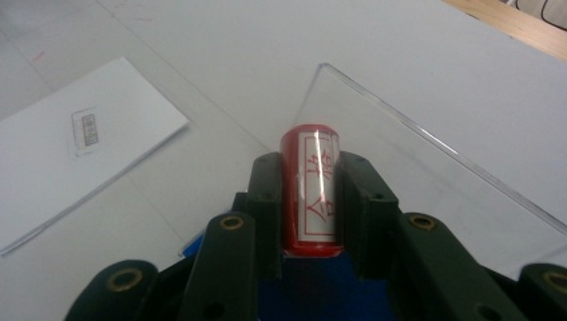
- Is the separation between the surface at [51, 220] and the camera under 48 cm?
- Yes.
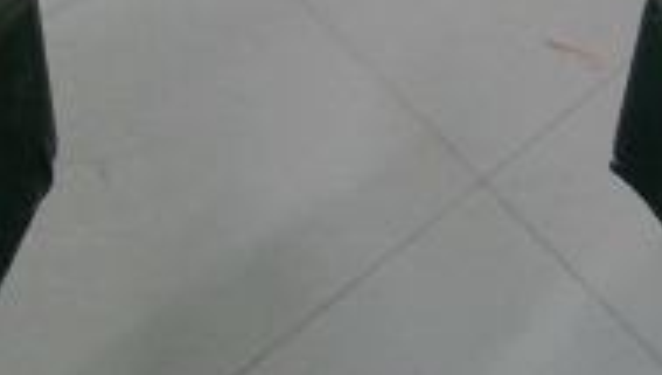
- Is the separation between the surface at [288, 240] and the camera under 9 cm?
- No.
